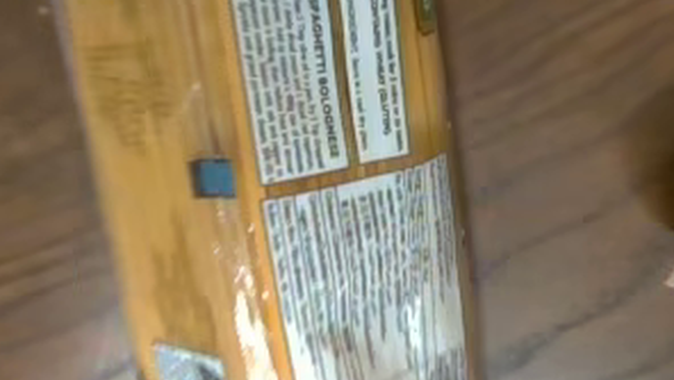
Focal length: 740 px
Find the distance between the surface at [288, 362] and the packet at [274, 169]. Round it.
4 cm
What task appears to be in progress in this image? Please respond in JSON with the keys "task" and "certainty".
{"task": "viewing or approaching a packaged food item on a wooden surface", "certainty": "low"}
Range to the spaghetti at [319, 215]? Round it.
16 cm
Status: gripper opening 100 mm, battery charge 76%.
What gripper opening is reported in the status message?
The reported gripper opening is 100 mm.
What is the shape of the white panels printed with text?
Roughly rectangular.
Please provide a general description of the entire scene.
A shiny yellow-orange package with white panels of printed text lies on a brown surface with a wood-grain pattern. A small dark blue square is visible on the package, and the image is somewhat blurry.
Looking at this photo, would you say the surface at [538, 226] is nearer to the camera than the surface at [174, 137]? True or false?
false
